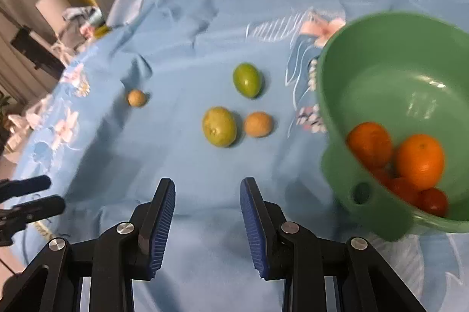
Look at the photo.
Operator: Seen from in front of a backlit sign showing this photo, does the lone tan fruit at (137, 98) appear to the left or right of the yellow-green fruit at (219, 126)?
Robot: left
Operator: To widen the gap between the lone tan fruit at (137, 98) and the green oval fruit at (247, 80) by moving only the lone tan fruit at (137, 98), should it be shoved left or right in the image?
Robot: left
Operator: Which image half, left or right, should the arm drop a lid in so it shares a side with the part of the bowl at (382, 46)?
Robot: right
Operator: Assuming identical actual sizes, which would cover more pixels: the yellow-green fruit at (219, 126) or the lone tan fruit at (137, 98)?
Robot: the yellow-green fruit
